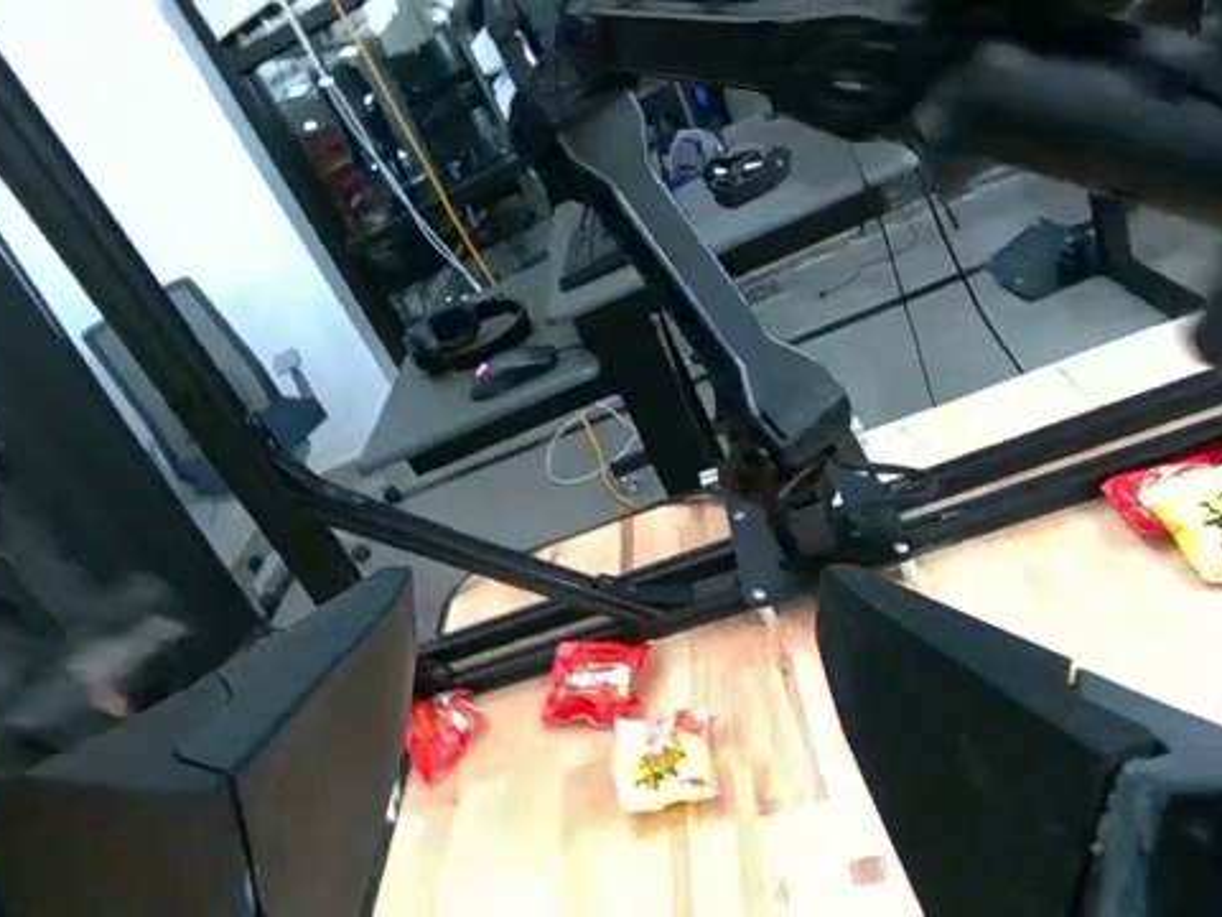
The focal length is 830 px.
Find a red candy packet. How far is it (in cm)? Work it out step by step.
Location: (594, 699)
Opposite edges: (593, 724), (597, 642)
Span in the image = √((597 − 593)² + (724 − 642)²) = 82 px
True span ≈ 6.6 cm
Distance = focal length × true span / span in the image = 830 × 6.6 / 82 = 66.8 cm
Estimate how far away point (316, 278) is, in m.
3.390
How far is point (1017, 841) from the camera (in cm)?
6.8
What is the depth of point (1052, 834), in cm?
6.4
